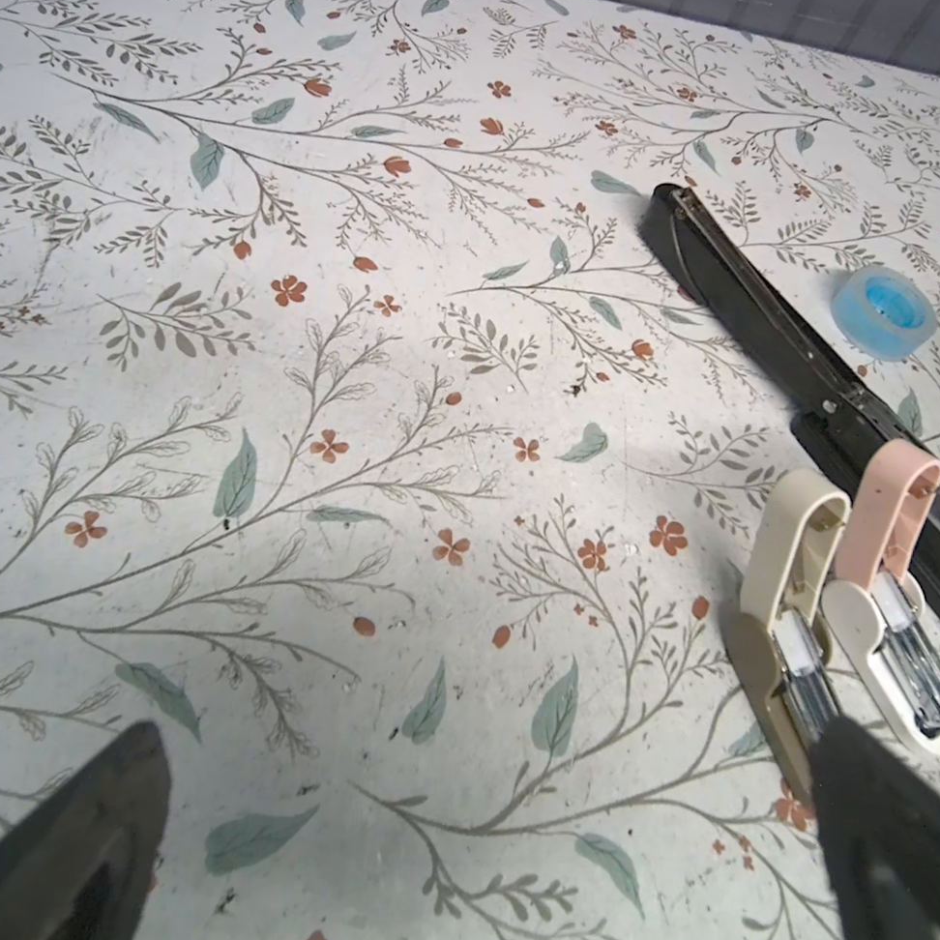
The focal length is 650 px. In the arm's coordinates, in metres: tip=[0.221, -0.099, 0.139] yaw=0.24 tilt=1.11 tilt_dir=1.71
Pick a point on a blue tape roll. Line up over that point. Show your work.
Blue tape roll: pixel (884, 317)
Spot straight below the gripper: (395, 835)
Gap right in the image ≈ 0.248 m
Gap up in the image ≈ 0.221 m
Image right, in the arm's axes = (cos(yaw), sin(yaw)) = (cos(0.24), sin(0.24)) = (0.971, 0.238)
Image up, in the arm's axes = (-sin(yaw), cos(yaw)) = (-0.238, 0.971)
Move = gap right × image right + gap up × image up = 0.248 × (0.971, 0.238) + 0.221 × (-0.238, 0.971) = (0.188, 0.274) m
Goal = tip + move = (0.221, -0.099) + (0.188, 0.274) = (0.409, 0.175) m
Length of the move = √(0.188² + 0.274²) = 0.332 m
Already lined up (within 0.02 m)? 0.332 ≥ 0.02, so no
